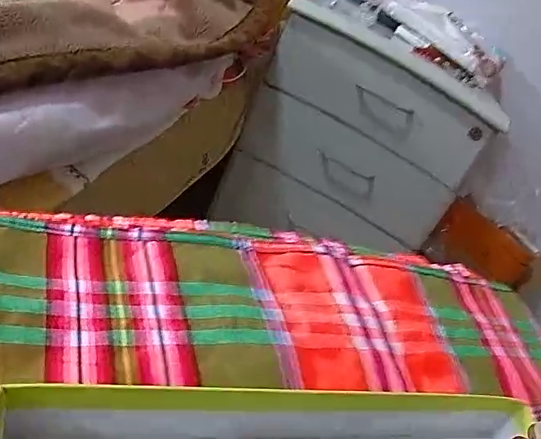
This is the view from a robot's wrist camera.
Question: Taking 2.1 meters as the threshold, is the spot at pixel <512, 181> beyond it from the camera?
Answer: nope

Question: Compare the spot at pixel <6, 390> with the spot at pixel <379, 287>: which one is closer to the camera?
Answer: the spot at pixel <6, 390>

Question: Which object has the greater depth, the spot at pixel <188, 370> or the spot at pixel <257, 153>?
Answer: the spot at pixel <257, 153>

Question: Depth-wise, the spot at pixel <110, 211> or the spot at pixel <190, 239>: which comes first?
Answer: the spot at pixel <190, 239>

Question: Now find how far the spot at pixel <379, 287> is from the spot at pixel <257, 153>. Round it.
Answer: 0.62 meters

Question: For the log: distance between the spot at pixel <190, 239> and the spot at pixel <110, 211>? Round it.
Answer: 0.36 meters

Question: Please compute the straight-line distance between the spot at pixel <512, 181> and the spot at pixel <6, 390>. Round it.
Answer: 1.32 meters

